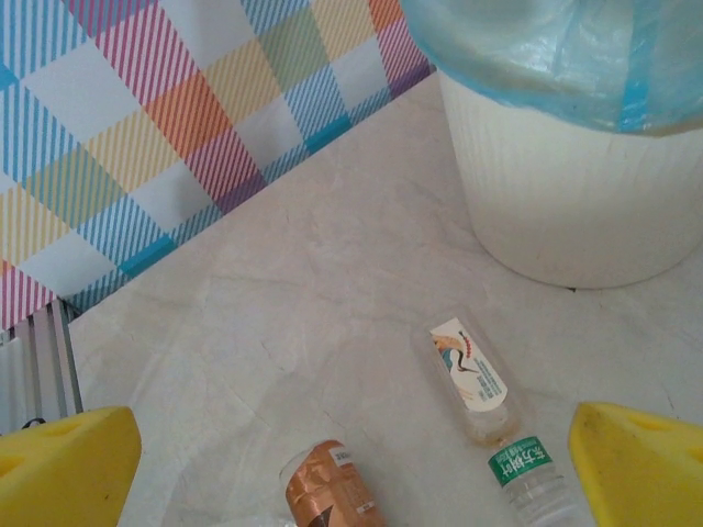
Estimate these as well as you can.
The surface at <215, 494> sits 38.6 cm from the camera.
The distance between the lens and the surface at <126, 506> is 40.4 cm.
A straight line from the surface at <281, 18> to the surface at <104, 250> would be 41.1 cm long.
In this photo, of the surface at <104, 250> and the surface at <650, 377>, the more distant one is the surface at <104, 250>.
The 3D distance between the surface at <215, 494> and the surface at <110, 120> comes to 44.8 cm.
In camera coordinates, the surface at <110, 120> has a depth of 53.0 cm.
